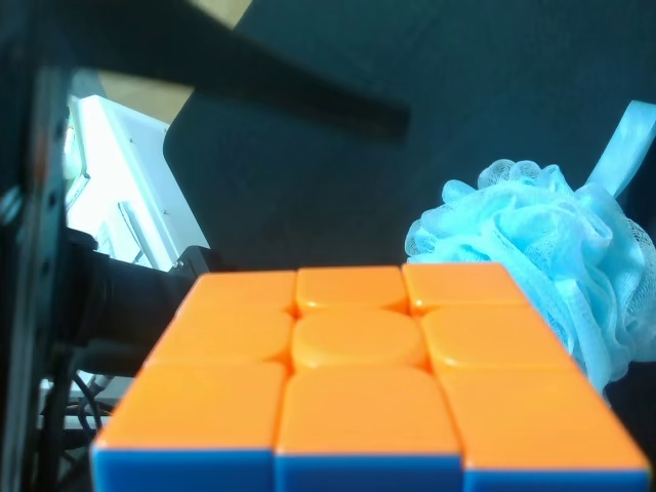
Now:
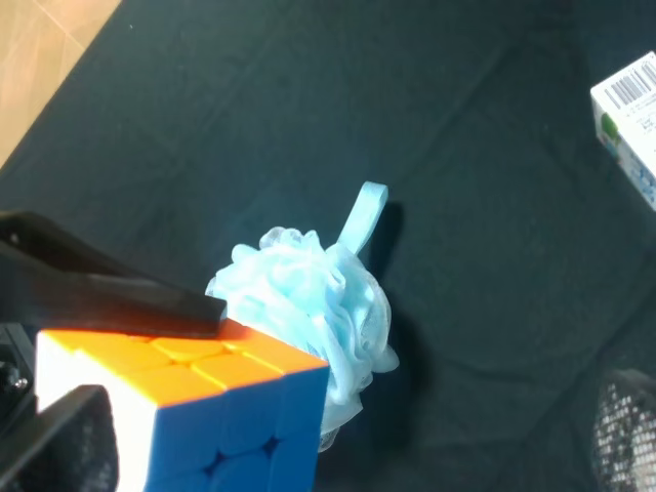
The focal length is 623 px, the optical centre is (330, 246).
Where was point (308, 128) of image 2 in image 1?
[544, 34]
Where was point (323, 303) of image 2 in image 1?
[577, 263]
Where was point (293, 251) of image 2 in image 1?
[532, 189]
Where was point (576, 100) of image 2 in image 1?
out of view
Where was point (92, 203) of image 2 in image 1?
[279, 132]
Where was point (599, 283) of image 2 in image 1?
out of view
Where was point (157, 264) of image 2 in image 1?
[345, 203]
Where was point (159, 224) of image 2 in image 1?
[349, 157]
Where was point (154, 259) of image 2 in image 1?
[342, 197]
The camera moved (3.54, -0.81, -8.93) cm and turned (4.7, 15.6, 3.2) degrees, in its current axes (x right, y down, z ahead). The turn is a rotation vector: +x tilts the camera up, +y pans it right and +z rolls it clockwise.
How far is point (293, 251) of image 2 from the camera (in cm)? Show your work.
In image 1: (532, 189)
Lens distortion: small
Corrected for the turn = (532, 189) rotated by (-4.7, -15.6, -3.2) degrees = (353, 236)
Shift in x = 353 − 293 = 60 px
Pixels from centre = 353 − 330 = 23 px
Depth = (focal length × move right − pixels from centre × move ahead) / shift = (623 × 3.54 − 23 × (-8.93)) / 60 = (2205.42 − (-205.39)) / 60 = 2410.81 / 60 = 40.2 cm
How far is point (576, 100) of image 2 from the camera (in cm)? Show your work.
In image 1: out of view, so can't triangulate
Estimated depth ≈ 45.0 cm
